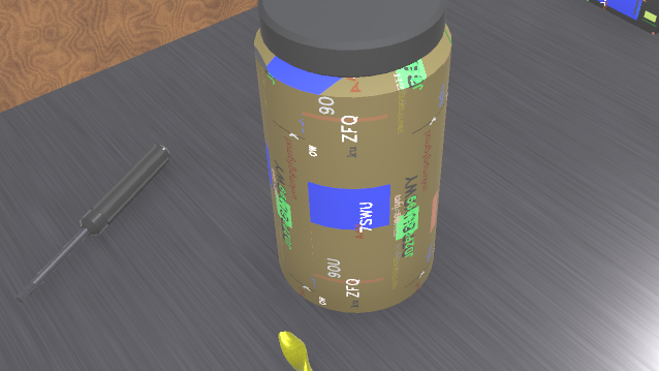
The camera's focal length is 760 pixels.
From the viewpoint of this photo, the jar seen at (x=354, y=124) is 28.0 cm away.
Pixel (x=382, y=198) and the screwdriver seen at (x=106, y=209) sit about 17.0 cm from each other.
Along the camera's viewing axis, pixel (x=537, y=203) is 41.4 cm out.
Measured from the camera, pixel (x=382, y=198) is 30.8 cm away.
The distance separating pixel (x=391, y=120) and the jar seen at (x=354, y=124) is roughly 1.4 cm.
Judging by eye, the screwdriver seen at (x=106, y=209) is 40.4 cm from the camera.
Comparing pixel (x=279, y=8) with pixel (x=250, y=104), the nearer to the camera is pixel (x=279, y=8).
